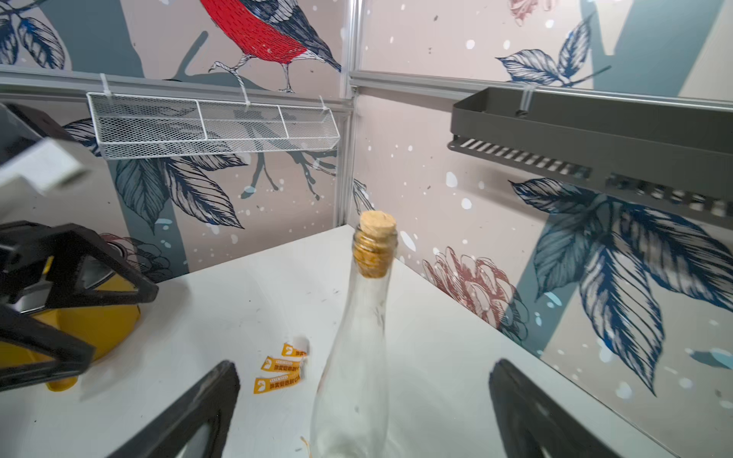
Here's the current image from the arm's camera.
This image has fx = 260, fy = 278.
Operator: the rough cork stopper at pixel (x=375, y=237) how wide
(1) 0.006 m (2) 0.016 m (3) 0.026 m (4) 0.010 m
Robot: (3) 0.026 m
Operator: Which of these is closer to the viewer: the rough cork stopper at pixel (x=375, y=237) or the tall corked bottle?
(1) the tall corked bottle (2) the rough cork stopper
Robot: (2) the rough cork stopper
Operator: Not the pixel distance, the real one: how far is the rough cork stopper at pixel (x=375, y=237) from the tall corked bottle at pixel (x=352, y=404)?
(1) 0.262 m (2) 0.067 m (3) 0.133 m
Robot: (3) 0.133 m
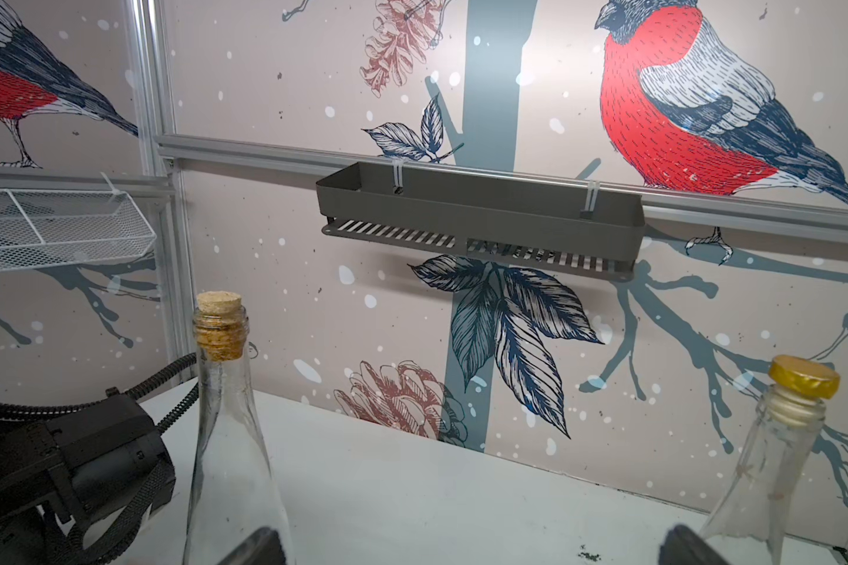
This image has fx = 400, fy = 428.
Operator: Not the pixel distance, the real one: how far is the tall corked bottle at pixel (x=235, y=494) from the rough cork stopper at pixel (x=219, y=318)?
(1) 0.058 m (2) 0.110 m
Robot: (2) 0.110 m
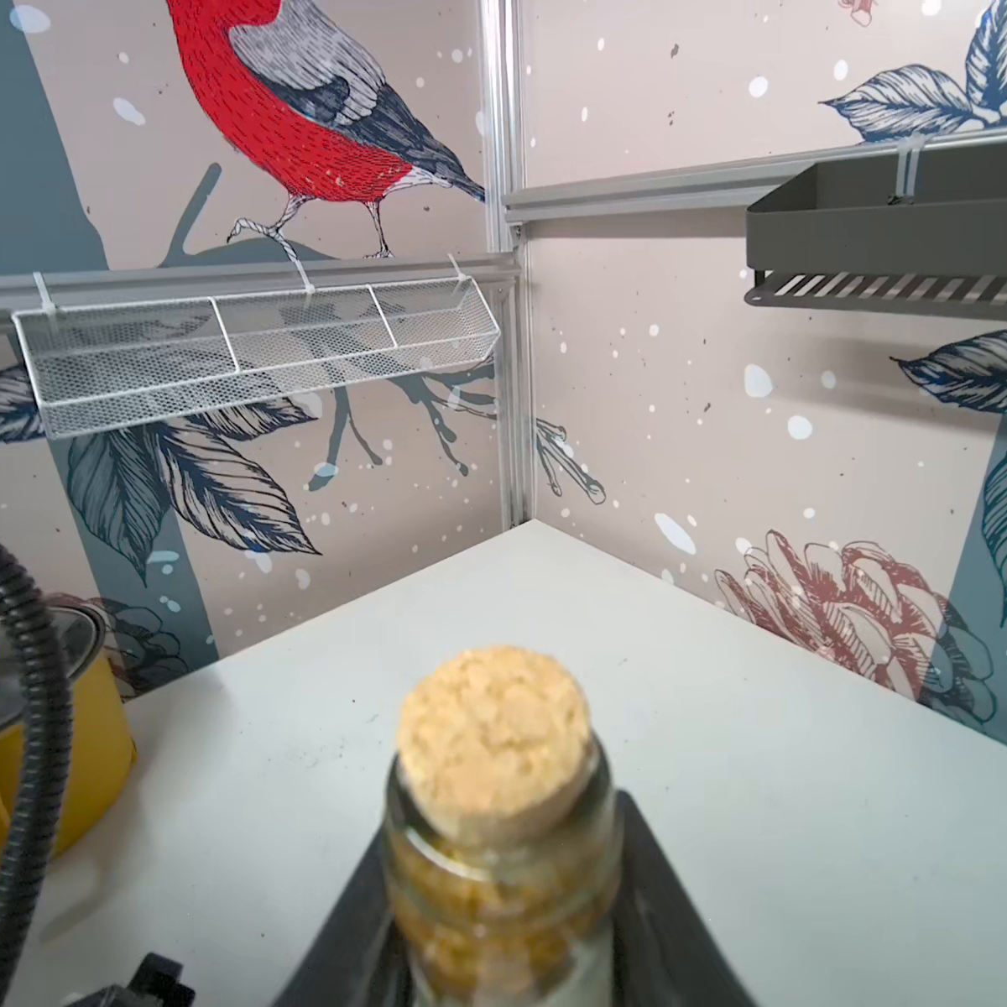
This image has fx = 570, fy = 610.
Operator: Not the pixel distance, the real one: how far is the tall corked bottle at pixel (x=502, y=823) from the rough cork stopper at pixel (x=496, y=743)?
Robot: 0.008 m
